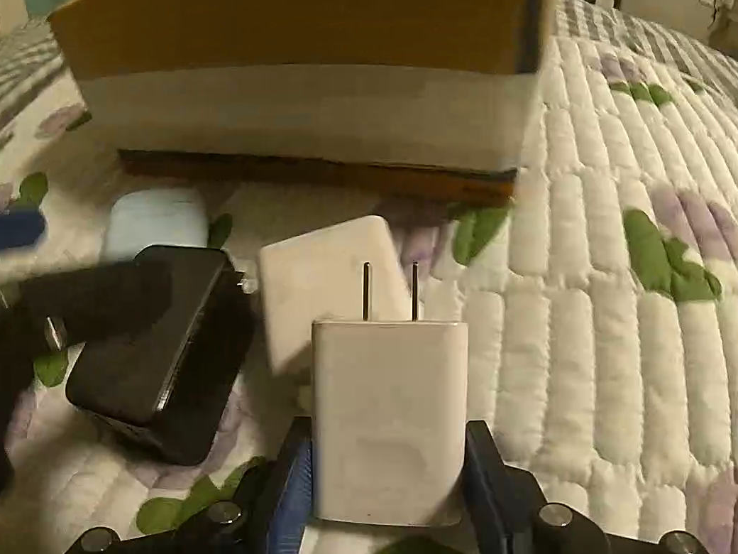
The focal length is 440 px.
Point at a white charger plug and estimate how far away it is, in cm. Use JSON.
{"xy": [392, 383], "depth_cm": 10.4}
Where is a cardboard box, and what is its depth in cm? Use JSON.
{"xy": [340, 40], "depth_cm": 11.9}
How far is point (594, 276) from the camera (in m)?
0.139
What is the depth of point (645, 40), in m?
0.294
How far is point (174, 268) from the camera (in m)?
0.135
